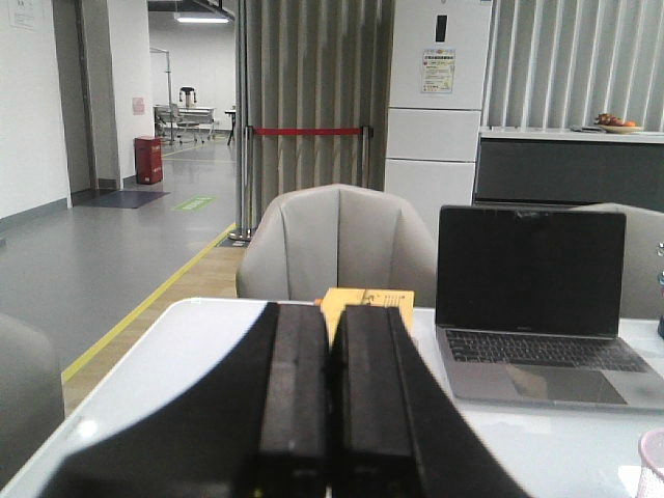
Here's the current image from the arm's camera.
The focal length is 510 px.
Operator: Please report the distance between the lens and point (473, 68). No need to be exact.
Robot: Depth: 3.14 m.
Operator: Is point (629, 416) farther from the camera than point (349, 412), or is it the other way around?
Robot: Point (629, 416) is further.
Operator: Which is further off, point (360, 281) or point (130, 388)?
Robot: Looks like point (360, 281).
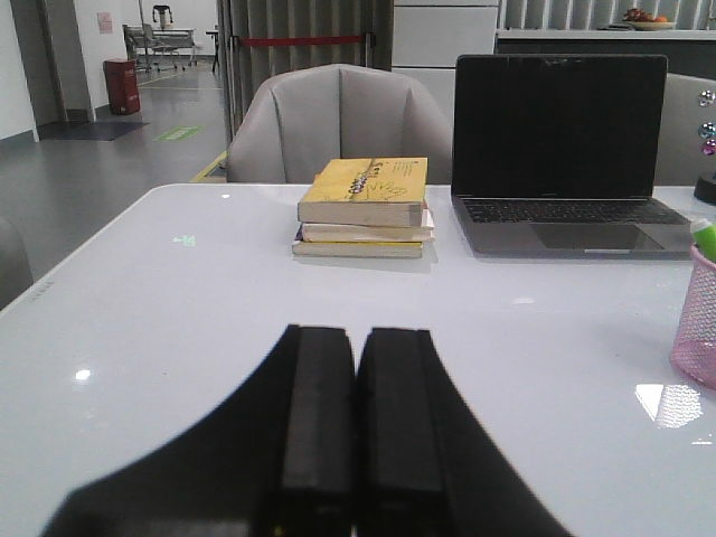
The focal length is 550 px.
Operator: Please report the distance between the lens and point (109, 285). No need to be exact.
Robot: Depth: 0.57 m.
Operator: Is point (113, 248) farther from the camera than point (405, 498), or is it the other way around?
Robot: Point (113, 248) is further.
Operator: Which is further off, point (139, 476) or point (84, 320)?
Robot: Looks like point (84, 320).
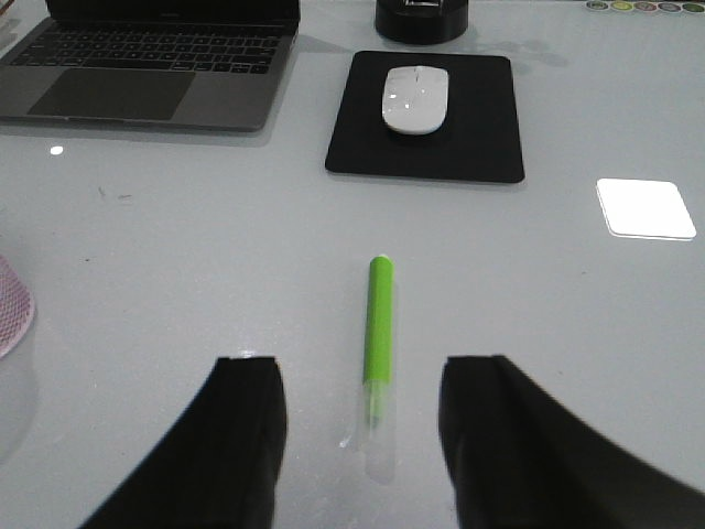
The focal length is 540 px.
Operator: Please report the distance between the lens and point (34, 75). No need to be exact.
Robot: Depth: 0.55 m.
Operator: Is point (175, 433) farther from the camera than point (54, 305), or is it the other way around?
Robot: Point (54, 305) is further.
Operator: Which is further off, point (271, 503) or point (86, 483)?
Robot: Looks like point (86, 483).
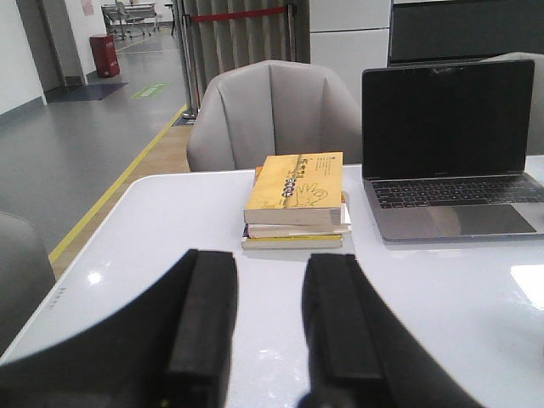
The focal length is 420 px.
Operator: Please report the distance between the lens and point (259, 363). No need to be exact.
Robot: Depth: 0.45 m.
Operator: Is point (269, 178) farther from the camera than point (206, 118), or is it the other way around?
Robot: Point (206, 118) is further.
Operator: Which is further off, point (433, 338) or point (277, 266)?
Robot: Looks like point (277, 266).
